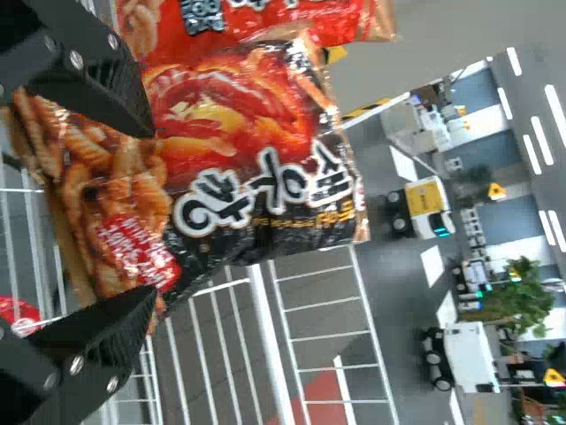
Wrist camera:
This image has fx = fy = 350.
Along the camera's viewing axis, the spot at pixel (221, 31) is 0.3 m out.
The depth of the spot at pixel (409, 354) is 3.5 m.
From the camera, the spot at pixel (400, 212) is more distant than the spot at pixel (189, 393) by 3.7 m.
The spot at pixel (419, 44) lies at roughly 1.5 m from the camera.
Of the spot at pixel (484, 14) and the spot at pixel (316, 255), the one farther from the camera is the spot at pixel (484, 14).
